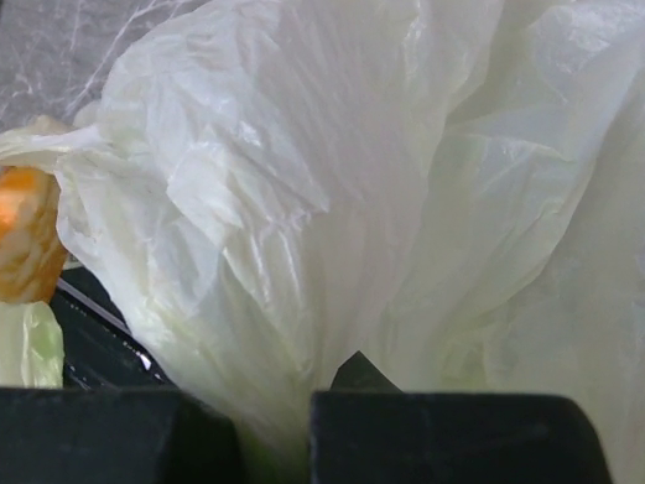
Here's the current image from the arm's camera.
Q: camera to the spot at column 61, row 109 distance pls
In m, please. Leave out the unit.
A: 0.427
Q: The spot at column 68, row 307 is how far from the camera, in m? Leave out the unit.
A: 0.453
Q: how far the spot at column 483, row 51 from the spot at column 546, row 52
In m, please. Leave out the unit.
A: 0.035
